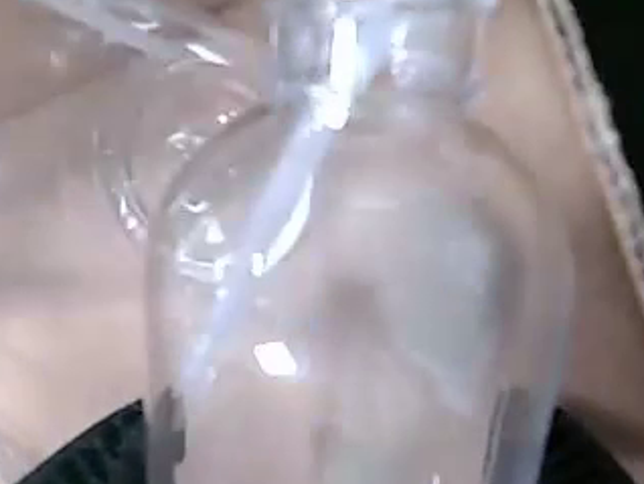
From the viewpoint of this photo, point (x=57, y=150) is 17.1 centimetres away.
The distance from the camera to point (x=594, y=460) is 11.4 centimetres.
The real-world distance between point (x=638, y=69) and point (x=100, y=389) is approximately 10.7 centimetres.
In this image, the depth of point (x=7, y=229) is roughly 17.7 centimetres.
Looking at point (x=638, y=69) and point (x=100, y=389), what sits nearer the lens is point (x=638, y=69).
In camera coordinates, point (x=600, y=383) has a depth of 13.3 centimetres.
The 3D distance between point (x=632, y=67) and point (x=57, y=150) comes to 10.0 centimetres.
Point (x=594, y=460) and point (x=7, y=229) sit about 11.8 centimetres from each other.
